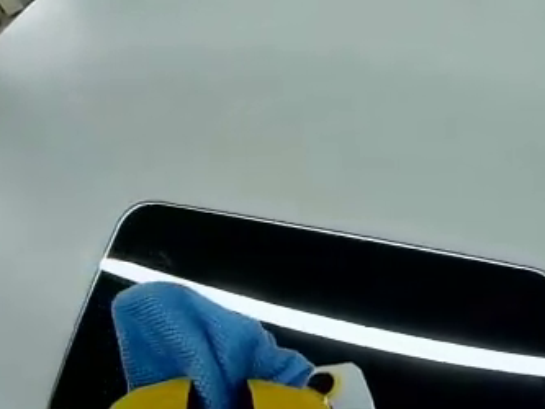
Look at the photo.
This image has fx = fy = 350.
pixel [162, 342] → the cloth seen at [190, 346] length: 0.010m
pixel [442, 365] z distance from camera: 0.120m
lens-to-pixel [94, 35] distance: 0.310m
larger camera distance the cloth seen at [190, 346] or pixel [20, 234]: Pixel [20, 234]
